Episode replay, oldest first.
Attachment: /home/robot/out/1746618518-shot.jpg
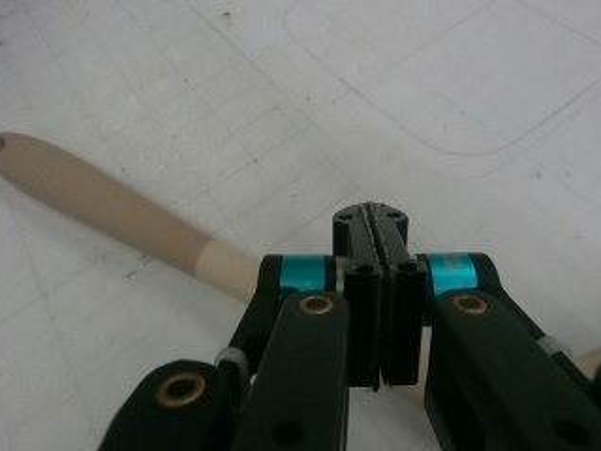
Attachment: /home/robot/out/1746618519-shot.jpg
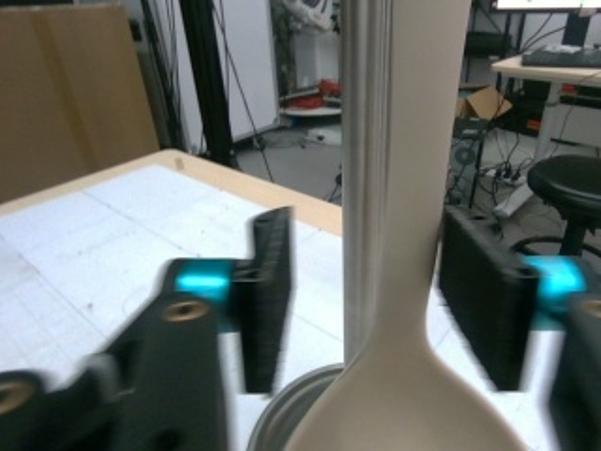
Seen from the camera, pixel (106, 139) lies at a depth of 1952mm.
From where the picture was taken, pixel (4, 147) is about 1627mm away.
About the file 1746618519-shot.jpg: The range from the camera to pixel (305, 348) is 342mm.
